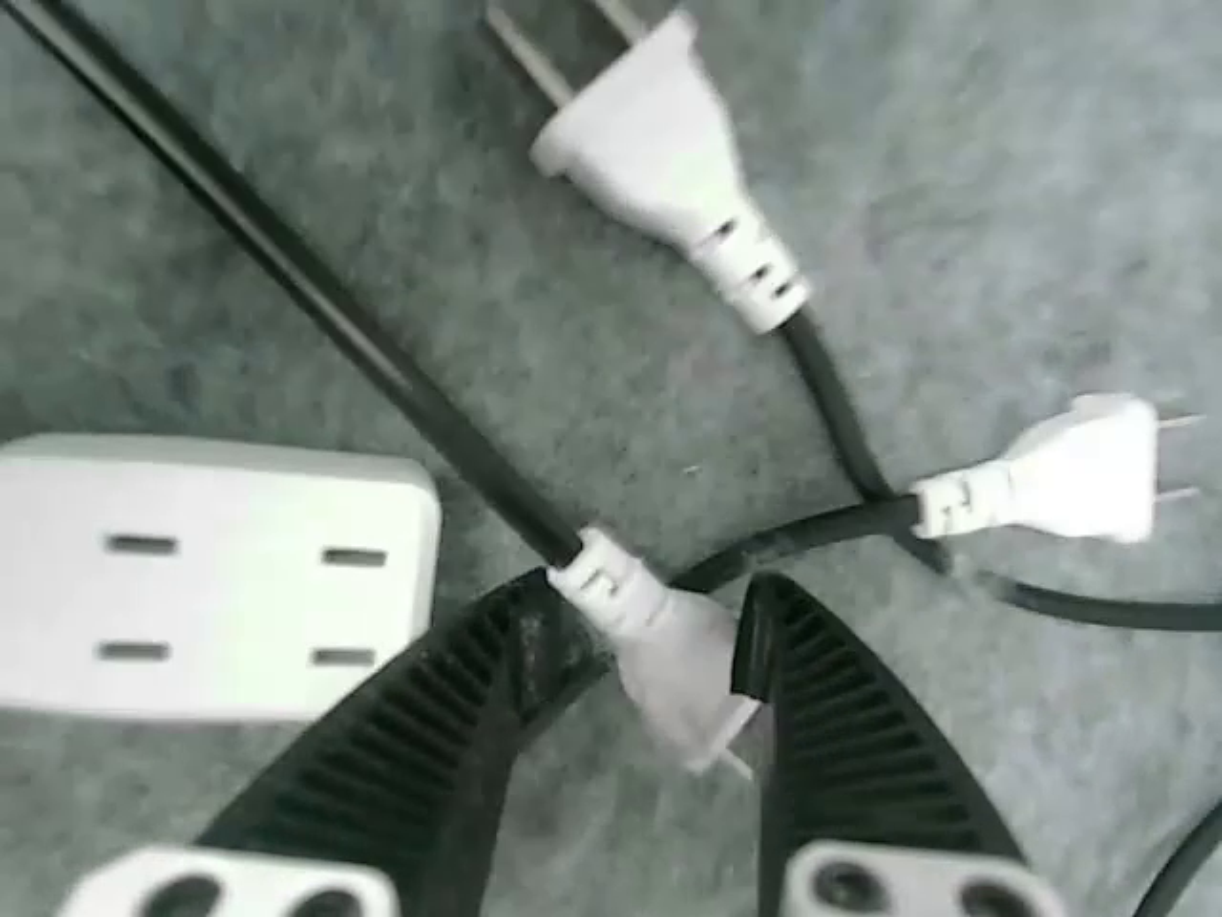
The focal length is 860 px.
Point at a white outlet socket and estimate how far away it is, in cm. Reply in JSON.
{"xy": [201, 575], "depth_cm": 11.0}
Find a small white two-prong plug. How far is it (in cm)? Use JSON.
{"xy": [661, 660], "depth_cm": 12.3}
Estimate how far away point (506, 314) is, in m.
0.12
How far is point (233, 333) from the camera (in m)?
0.11
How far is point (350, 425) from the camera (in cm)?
11.4
